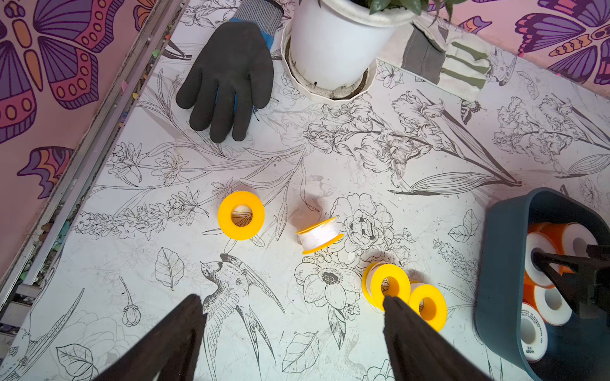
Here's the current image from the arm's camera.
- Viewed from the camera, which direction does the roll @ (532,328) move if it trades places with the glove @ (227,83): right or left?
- left
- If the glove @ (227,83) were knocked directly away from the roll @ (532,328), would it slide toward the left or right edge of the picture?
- left
